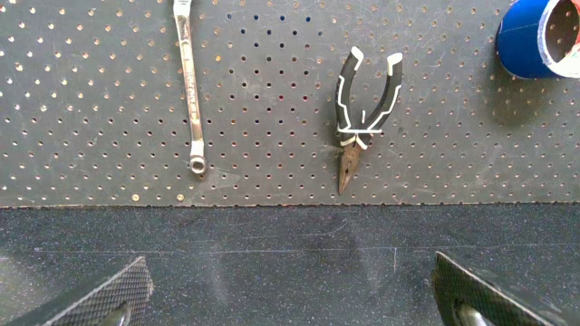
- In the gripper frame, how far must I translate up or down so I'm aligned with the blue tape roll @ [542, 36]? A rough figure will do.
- up 0.06m
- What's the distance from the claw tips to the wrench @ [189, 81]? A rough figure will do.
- 0.25m
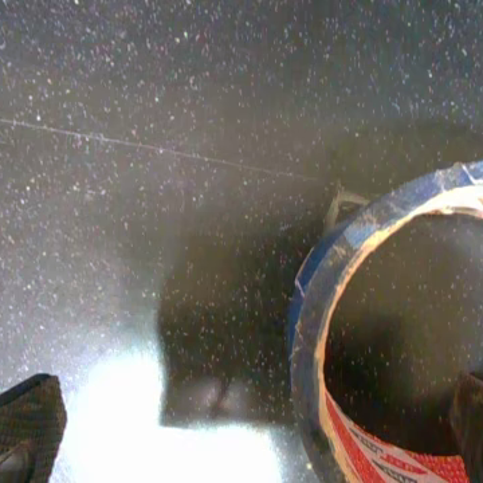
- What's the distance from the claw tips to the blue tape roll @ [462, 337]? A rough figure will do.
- 0.07m
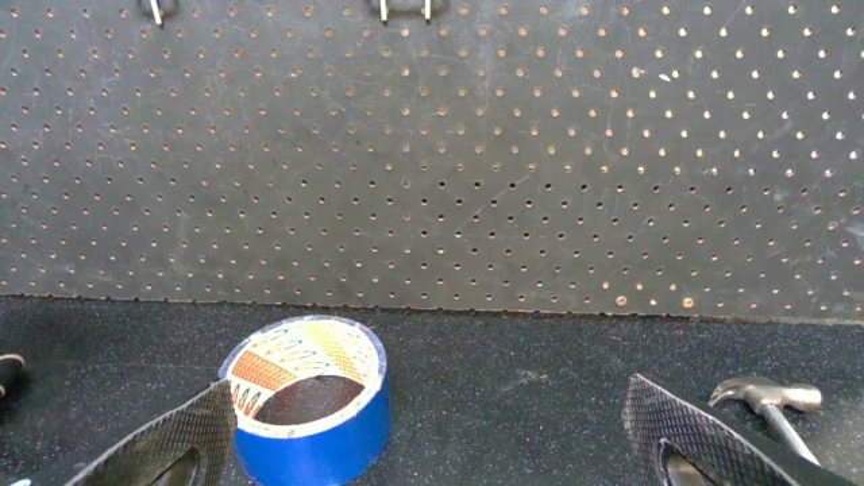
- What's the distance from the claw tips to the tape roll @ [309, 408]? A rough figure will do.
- 0.21m
